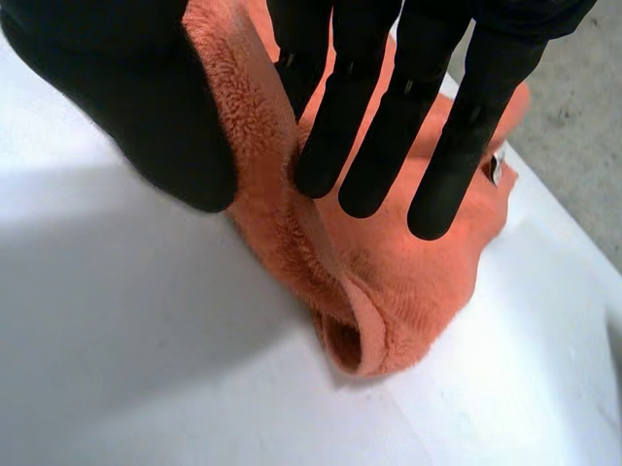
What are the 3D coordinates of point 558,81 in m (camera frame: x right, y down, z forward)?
(0.349, -0.207, 0.528)

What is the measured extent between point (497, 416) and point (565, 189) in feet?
1.60

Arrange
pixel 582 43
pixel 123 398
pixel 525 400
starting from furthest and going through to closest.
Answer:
pixel 582 43, pixel 525 400, pixel 123 398

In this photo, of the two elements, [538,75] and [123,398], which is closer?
[123,398]

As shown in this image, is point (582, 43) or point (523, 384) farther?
point (582, 43)

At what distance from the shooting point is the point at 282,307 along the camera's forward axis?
136 millimetres

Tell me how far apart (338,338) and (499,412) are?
9.4 cm

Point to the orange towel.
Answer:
[389, 292]

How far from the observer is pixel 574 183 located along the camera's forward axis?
53.2cm

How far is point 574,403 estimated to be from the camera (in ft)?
0.70

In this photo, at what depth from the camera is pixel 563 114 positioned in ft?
1.74

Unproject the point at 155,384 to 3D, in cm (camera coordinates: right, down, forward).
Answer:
(-4.1, 4.2, 10.3)

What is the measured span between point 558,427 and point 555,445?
0.49 inches

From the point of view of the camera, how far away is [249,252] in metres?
0.14

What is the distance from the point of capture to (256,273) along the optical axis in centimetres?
13.7

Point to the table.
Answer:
(147, 369)

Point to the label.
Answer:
[496,168]

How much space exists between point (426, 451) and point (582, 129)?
54.9 cm

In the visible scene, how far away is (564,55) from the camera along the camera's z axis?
519 millimetres

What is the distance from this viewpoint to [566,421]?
199 millimetres
